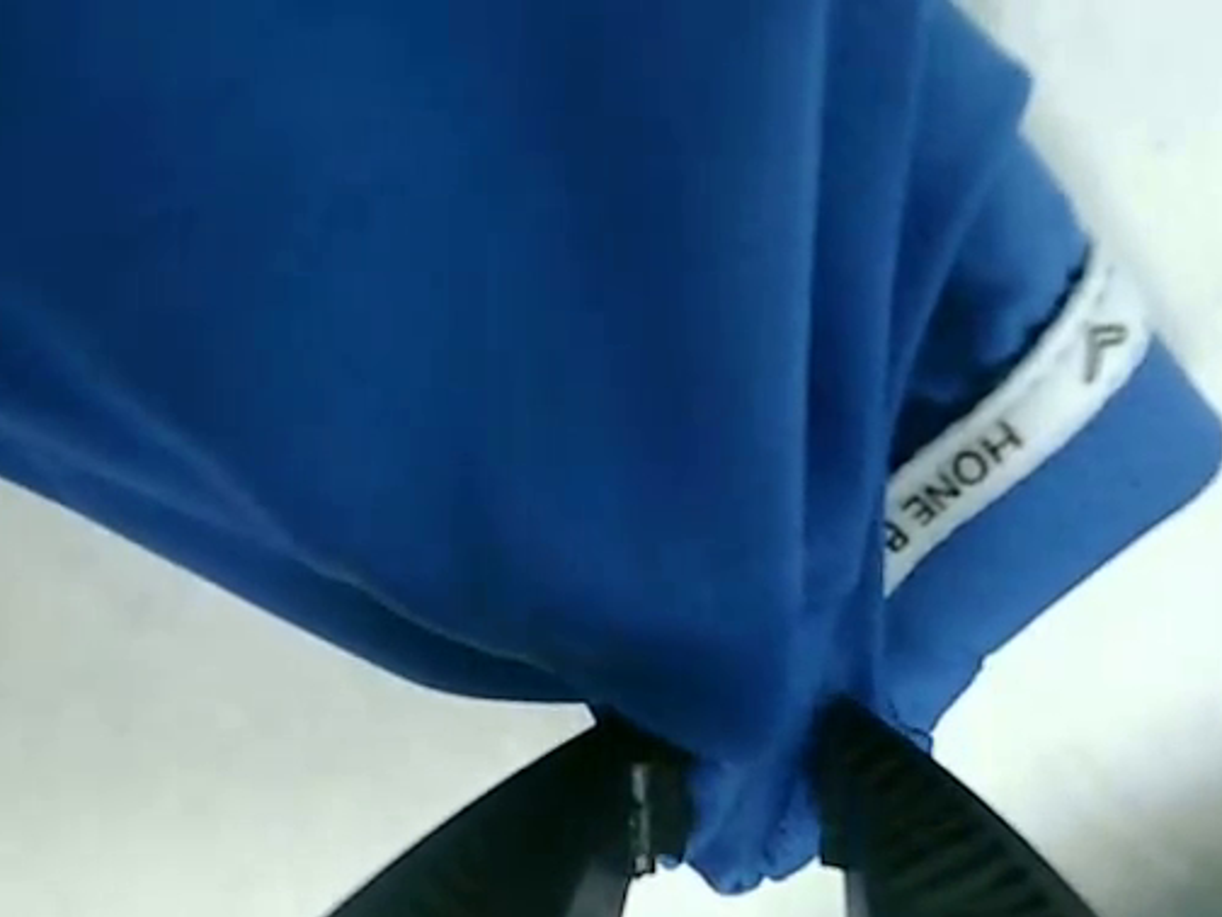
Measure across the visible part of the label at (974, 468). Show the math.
True span ≈ 3.7 cm
Edges: (882, 573), (1133, 289)
Apparent span = √((1133 - 882)² + (573 - 289)²) = 379 px
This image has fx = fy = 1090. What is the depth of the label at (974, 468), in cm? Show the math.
Distance = focal length · true span / apparent span = 1090 · 3.7 / 379 = 10.6 cm
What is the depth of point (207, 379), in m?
0.114
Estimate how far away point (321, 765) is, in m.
0.139
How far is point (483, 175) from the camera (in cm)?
11.0
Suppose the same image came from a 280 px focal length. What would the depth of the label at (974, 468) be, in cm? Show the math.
Distance = focal length · true span / apparent span = 280 · 3.7 / 379 = 2.7 cm
